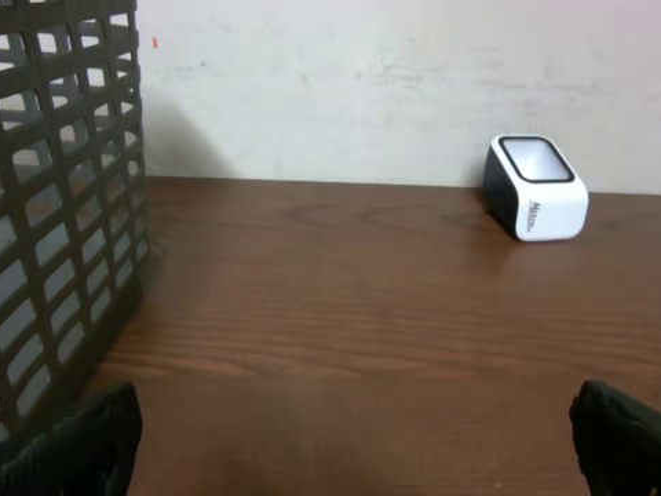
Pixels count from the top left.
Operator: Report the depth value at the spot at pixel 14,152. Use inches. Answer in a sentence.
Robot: The spot at pixel 14,152 sits 8.0 in from the camera.
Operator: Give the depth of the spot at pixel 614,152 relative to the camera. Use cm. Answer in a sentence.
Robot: The spot at pixel 614,152 has a depth from the camera of 60.1 cm.
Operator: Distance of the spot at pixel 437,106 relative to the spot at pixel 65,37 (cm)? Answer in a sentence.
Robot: Between the spot at pixel 65,37 and the spot at pixel 437,106, the distance is 43.3 cm.
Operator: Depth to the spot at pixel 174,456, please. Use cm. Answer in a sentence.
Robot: Along the camera's viewing axis, the spot at pixel 174,456 is 26.7 cm out.
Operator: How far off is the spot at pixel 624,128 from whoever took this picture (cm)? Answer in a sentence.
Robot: The spot at pixel 624,128 lies at roughly 58.3 cm from the camera.
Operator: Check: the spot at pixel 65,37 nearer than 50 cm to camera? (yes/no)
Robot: yes
